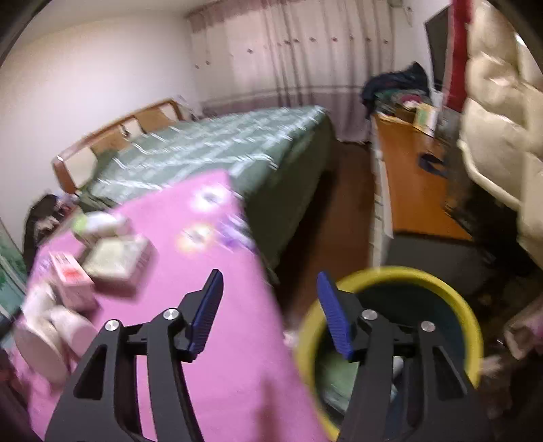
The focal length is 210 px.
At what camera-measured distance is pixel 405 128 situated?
3.635ft

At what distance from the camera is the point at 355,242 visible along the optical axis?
4.097 feet

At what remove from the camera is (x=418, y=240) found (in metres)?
0.43

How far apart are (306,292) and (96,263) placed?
3.255 feet

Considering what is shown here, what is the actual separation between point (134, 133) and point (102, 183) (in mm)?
1010

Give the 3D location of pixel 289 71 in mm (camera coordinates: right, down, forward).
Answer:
(272, -1974, 2214)

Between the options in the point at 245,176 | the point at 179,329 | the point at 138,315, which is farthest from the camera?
the point at 245,176

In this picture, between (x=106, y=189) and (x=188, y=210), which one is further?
(x=106, y=189)

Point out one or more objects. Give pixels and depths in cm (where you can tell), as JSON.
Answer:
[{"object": "flat pale packet", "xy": [119, 259], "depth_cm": 22.6}, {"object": "pink box", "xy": [73, 275]}]

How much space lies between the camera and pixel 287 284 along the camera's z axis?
1.11 m

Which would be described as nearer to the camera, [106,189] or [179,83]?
[106,189]

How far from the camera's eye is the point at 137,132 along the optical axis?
78.74 inches

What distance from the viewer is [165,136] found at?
1.96 metres

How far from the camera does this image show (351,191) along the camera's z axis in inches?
66.90

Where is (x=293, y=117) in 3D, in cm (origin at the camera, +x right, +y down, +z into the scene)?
(19.0, -84.0, 151.8)

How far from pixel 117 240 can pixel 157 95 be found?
2.91 metres

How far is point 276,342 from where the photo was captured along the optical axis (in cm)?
15.8

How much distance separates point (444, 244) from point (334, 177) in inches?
62.57
